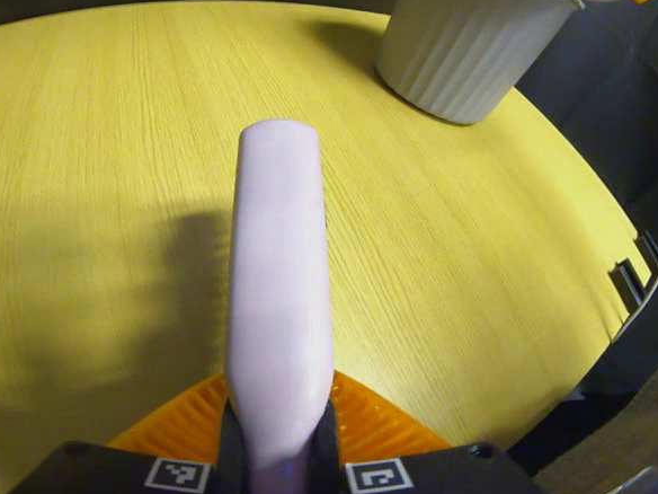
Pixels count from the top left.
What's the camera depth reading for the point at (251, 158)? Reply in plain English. The point at (251, 158) has a depth from the camera of 14.4 centimetres.
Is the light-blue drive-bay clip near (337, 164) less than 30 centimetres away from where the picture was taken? No light-blue drive-bay clip in view, so I can't say.
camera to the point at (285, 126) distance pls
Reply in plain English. In camera coordinates, the point at (285, 126) has a depth of 15.1 centimetres.
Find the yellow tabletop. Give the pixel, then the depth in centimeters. (27, 225), 18.6 centimetres
